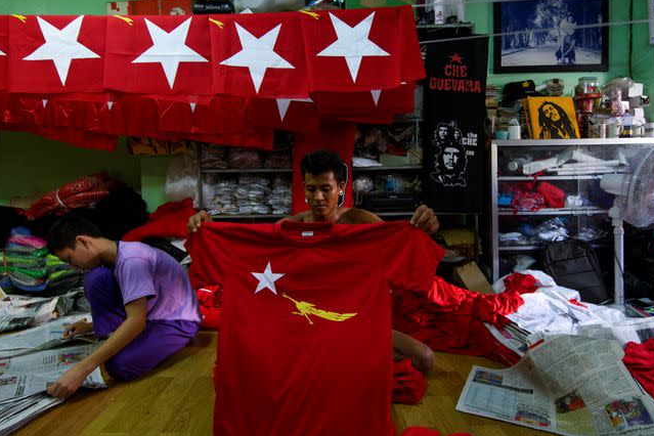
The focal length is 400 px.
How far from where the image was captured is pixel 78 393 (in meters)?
1.83

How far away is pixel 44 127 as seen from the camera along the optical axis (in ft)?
9.52

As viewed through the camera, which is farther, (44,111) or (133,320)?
(44,111)

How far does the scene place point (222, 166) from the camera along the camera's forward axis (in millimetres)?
3287

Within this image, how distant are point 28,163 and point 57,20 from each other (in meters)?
1.91

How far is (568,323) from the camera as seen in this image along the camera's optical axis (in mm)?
2193

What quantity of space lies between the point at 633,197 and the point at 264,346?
8.03 feet

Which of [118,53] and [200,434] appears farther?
[118,53]

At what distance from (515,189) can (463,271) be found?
908 mm

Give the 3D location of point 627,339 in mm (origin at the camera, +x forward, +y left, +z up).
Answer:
(1882, -1415, -571)

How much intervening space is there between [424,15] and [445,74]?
0.52m

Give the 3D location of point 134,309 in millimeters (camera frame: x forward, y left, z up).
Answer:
(1799, 882, -420)

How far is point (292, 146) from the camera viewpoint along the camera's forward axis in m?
3.25

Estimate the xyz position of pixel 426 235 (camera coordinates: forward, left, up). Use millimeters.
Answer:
(1426, -356, -64)

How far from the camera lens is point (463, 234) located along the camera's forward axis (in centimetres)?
328

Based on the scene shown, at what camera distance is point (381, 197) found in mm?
3220

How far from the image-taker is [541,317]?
2.25 m

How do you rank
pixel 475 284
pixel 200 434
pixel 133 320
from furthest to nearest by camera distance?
pixel 475 284 → pixel 133 320 → pixel 200 434

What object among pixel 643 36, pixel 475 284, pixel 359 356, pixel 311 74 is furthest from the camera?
pixel 643 36

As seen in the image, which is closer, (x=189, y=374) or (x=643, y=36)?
(x=189, y=374)

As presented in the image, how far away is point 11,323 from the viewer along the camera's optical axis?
2.64 meters

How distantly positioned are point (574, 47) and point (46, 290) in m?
5.01

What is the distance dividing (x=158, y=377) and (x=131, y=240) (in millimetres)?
1513
